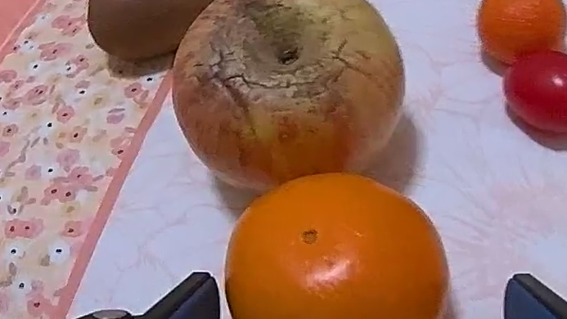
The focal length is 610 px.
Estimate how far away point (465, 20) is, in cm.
25.7
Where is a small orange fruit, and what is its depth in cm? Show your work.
Location: (524, 14)
Endpoints: (477, 31), (563, 4)
Size in pixels = sqrt((563 - 477)^2 + (31 - 4)^2) = 90 px
True size: about 3.5 cm
Depth = focal length * true size / size in pixels = 610 * 3.5 / 90 = 23.7 cm
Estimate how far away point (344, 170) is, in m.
0.177
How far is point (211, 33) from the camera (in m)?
0.173
